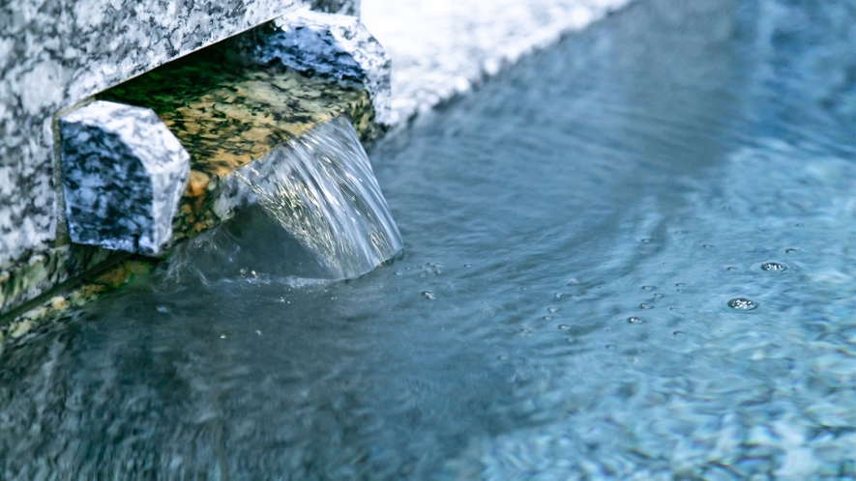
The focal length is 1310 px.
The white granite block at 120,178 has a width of one hundred six millimetres.
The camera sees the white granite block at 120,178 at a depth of one thousand seventy millimetres.
